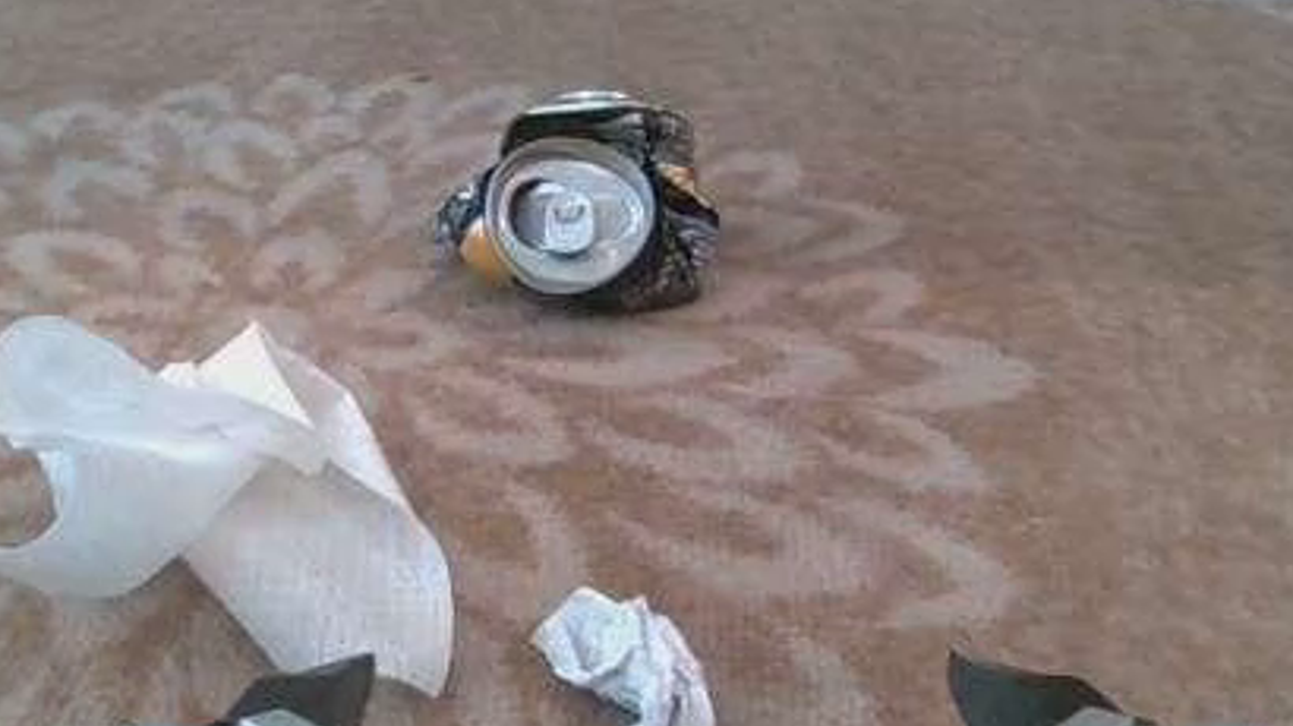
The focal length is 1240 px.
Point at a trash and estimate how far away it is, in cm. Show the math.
Location: (588, 213)
Opposite edges: (488, 169), (717, 230)
Size in pixels = sqrt((717 - 488)^2 + (230 - 169)^2) = 237 px
Actual size ≈ 7.9 cm
Distance from the camera = focal length * actual size / size in pixels = 1240 * 7.9 / 237 = 41.3 cm
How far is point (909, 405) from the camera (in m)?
0.352
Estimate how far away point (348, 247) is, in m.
0.424
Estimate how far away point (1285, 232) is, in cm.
44.6
